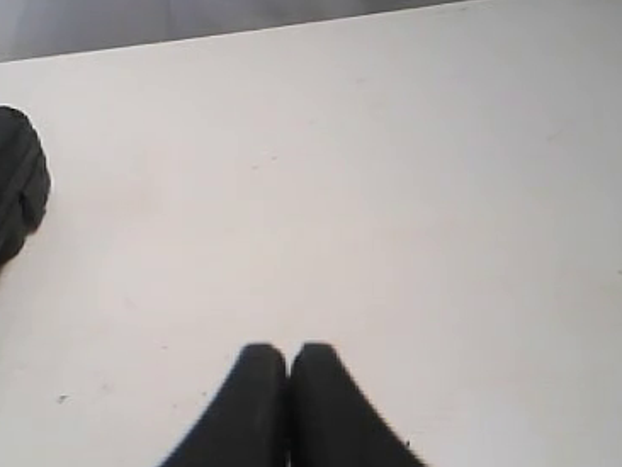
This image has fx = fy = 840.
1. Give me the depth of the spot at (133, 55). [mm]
Depth: 657 mm.
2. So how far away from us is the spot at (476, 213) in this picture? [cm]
Close to 44.3 cm.
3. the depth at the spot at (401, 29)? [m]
It's 0.638 m away.
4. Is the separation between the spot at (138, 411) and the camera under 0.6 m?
yes
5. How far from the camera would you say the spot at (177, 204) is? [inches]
Estimated at 18.9 in.
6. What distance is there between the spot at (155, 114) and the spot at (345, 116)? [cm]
Around 13.3 cm.
